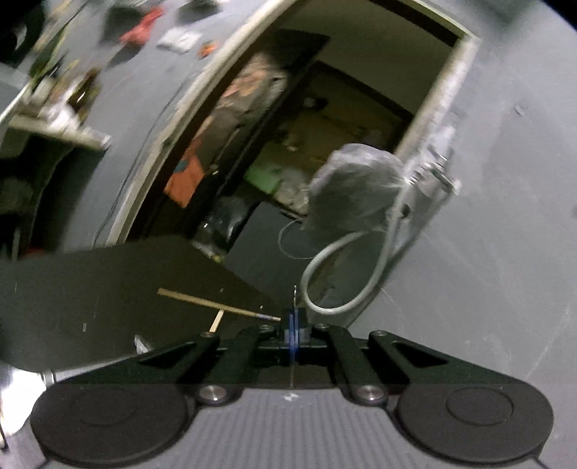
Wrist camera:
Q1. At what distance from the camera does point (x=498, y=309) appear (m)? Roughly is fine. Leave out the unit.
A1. 0.3

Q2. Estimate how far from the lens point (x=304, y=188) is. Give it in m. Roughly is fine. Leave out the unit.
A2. 2.0

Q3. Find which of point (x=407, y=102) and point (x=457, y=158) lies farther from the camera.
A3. point (x=407, y=102)

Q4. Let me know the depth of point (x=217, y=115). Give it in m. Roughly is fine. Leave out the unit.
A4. 1.5

